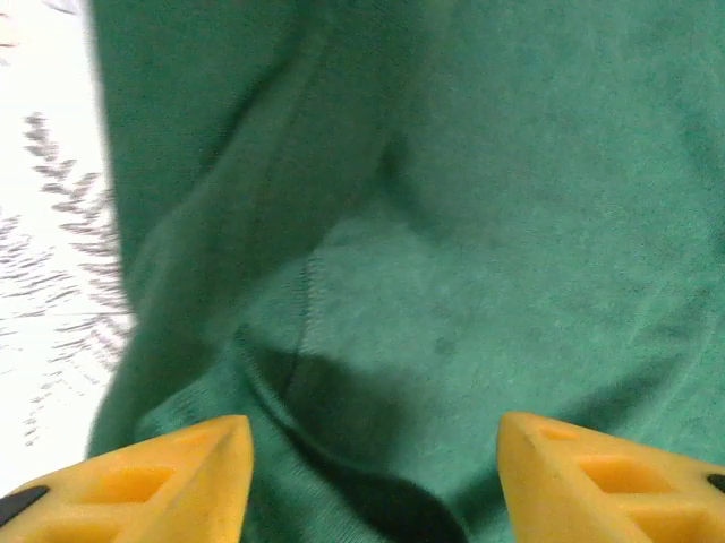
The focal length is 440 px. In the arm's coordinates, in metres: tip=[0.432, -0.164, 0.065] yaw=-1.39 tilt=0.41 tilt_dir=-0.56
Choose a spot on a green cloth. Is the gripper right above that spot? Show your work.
Green cloth: at (414, 221)
Where the gripper would land: (331, 361)
Error right in the picture ~ 0.026 m
Error up in the picture ~ 0.043 m
Picture right, in the arm's axes = (cos(yaw), sin(yaw)) = (cos(-1.39), sin(-1.39)) = (0.180, -0.984)
Picture up, in the arm's axes = (-sin(yaw), cos(yaw)) = (0.984, 0.180)
Move = error right * picture right + error up * picture up = 0.026 * (0.180, -0.984) + 0.043 * (0.984, 0.180) = (0.047, -0.018) m
New position = tip + move = (0.432, -0.164) + (0.047, -0.018) = (0.479, -0.182) m
Length of the move = sqrt(0.047**2 + (-0.018)**2) = 0.050 m
Lined up (within 0.02 m)? 0.050 >= 0.02, so no
